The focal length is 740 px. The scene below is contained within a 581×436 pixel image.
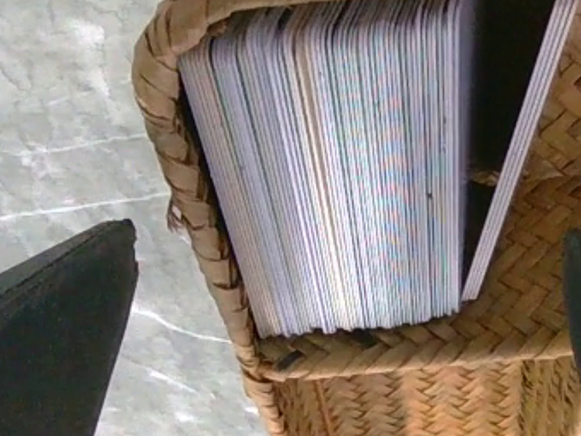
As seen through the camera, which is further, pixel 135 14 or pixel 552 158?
pixel 552 158

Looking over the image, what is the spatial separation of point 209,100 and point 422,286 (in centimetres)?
6.8

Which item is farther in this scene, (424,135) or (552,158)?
(552,158)

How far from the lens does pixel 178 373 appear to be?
29.5 cm

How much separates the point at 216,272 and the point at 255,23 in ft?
0.182

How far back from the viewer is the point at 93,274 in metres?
0.133

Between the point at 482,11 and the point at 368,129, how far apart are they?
0.105 feet

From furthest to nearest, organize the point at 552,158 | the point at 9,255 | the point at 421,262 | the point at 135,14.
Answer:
the point at 9,255 > the point at 552,158 > the point at 135,14 > the point at 421,262

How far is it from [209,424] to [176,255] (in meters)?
0.105

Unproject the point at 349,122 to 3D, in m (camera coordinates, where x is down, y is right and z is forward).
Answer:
(-0.018, 0.011, 0.134)

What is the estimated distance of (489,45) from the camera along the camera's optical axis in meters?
0.143

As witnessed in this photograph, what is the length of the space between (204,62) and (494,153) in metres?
0.064

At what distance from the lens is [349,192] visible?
5.78 inches

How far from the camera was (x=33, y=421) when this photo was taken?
113 mm

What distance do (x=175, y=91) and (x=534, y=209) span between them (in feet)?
0.386

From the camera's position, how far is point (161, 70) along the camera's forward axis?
11.9 cm

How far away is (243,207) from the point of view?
0.151 metres

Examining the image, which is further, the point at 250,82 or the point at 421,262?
the point at 421,262

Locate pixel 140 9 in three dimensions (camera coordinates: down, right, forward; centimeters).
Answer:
(-5.1, -3.6, 18.2)

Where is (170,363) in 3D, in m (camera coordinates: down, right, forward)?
(0.054, -0.044, 0.290)

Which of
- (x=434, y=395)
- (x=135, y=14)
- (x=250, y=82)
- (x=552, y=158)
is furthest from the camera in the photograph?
(x=434, y=395)

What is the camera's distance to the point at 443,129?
0.437ft

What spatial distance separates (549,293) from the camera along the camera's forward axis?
7.20 inches
